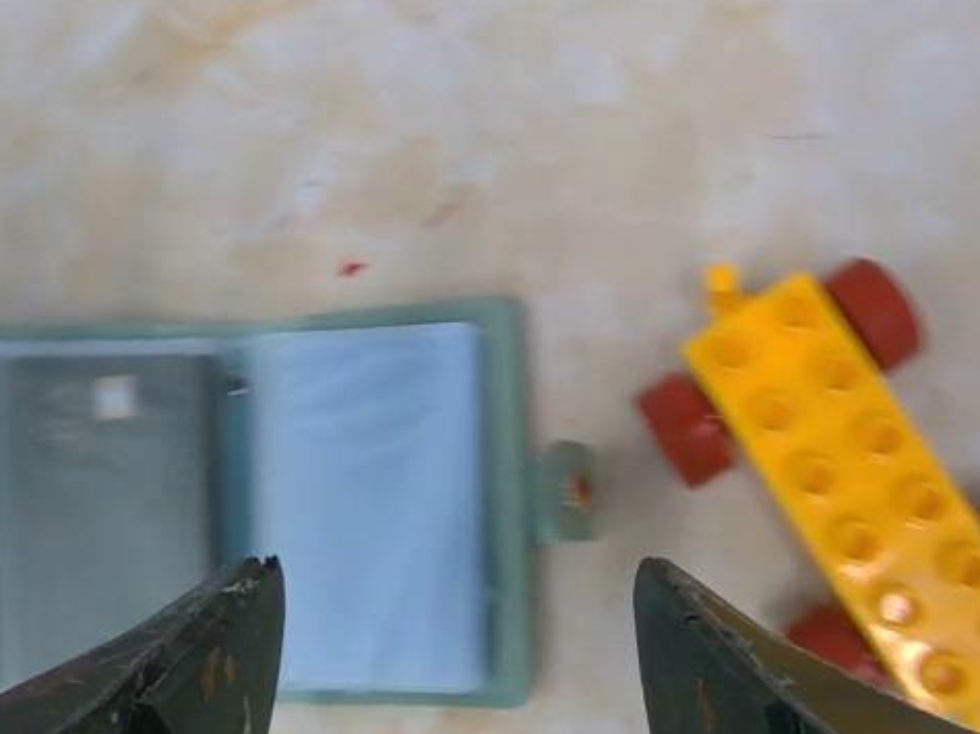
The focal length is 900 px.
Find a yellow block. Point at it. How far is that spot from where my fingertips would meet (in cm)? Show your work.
Where the fingertips would meet: at (452, 578), depth ≈ 14.9 cm
Yellow block: at (898, 540), depth ≈ 18.8 cm
Ahead = object depth - fingertip depth = 18.8 - 14.9 = 3.9 cm
Right of the fingertips ≈ 9.3 cm
Down from the fingertips ≈ -0.2 cm
Distance = √(ahead² + right² + down²) = √(3.9² + 9.3² + (-0.2)²) = 10.1 cm
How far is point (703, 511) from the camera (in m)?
0.224
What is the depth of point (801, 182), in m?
0.225
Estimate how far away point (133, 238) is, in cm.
26.1
